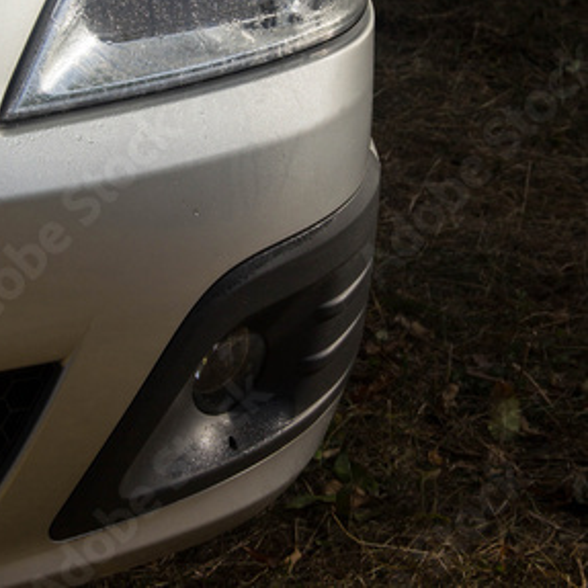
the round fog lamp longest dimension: 0.1m
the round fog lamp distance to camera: 1.7m
